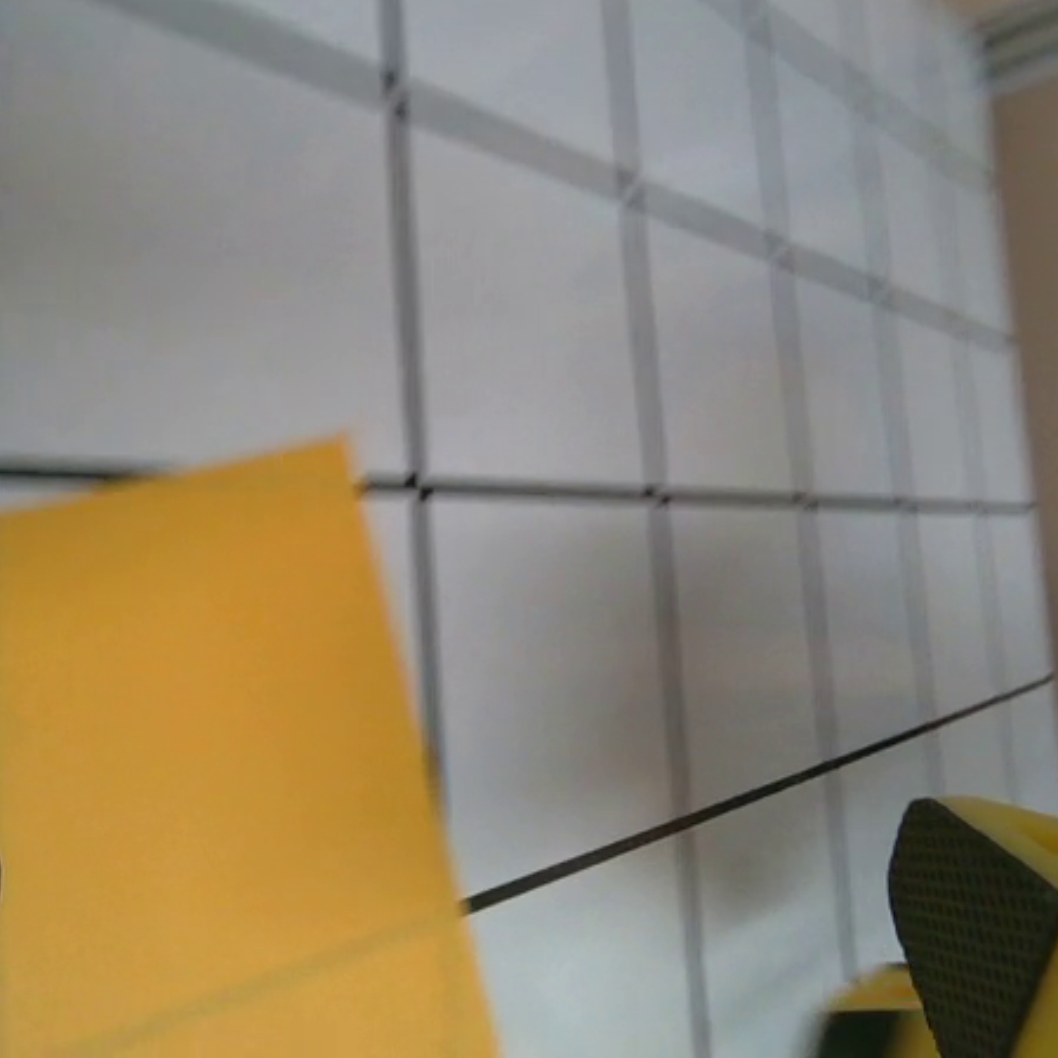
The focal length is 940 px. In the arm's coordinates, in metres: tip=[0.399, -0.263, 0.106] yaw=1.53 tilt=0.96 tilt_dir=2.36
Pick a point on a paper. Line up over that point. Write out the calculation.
Paper: pixel (104, 705)
Where the gripper would land: (61, 769)
Gap right in the picture ≈ 0.007 m
Gap up in the picture ≈ 0.011 m
Picture right, in the arm's axes = (cos(yaw), sin(yaw)) = (cos(1.53), sin(1.53)) = (0.041, 0.999)
Picture up, in the arm's axes = (-sin(yaw), cos(yaw)) = (-0.999, 0.041)
Move = gap right × picture right + gap up × picture up = 0.007 × (0.041, 0.999) + 0.011 × (-0.999, 0.041) = (-0.011, 0.007) m
New position = tip + move = (0.399, -0.263) + (-0.011, 0.007) = (0.388, -0.256) m
Length of the move = √((-0.011)² + 0.007²) = 0.013 m
Lined up already (within 0.02 m)? 0.013 < 0.02, so yes
